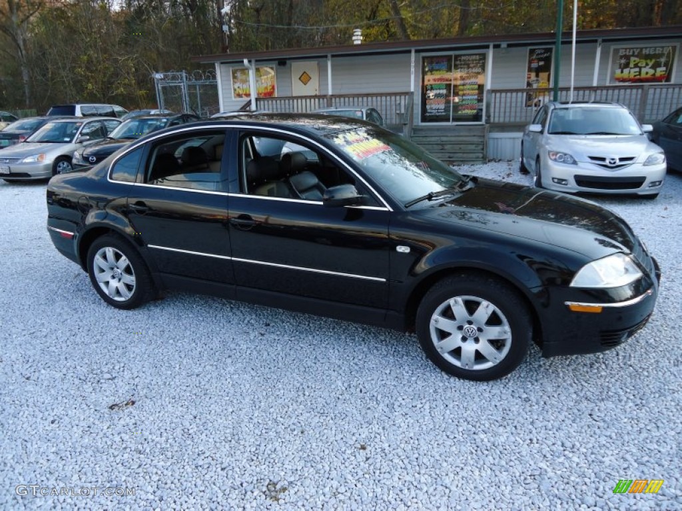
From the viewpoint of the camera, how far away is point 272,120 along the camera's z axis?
3965 mm

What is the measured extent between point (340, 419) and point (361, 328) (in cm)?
117

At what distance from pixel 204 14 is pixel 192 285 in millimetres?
30781

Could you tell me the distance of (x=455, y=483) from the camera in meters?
2.42

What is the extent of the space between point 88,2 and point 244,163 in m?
33.4

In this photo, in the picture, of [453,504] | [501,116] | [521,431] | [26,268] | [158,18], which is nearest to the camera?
[453,504]

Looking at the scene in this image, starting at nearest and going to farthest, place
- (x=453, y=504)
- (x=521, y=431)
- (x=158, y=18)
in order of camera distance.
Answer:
(x=453, y=504)
(x=521, y=431)
(x=158, y=18)

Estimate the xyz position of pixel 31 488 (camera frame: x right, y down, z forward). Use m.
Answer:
(-1.55, 1.17, 2.49)

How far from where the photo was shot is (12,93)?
34094 mm

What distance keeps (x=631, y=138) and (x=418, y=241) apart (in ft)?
22.3

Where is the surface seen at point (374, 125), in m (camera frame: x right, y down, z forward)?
(0.30, -1.17, 4.46)

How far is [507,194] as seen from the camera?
392cm

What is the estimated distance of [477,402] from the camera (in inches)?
120

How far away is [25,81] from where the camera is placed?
106 feet

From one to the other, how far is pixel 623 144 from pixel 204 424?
7797 mm

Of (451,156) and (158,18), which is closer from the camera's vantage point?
(451,156)

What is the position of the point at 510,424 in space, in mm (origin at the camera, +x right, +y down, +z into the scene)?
(969, 965, 2836)

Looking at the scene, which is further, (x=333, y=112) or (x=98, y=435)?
(x=333, y=112)

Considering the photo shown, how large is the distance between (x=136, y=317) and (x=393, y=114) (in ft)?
44.8

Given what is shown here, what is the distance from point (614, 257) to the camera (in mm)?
3053

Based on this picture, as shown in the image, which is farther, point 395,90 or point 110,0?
point 110,0

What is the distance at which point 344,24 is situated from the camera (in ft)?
89.6

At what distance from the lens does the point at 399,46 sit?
1564 cm
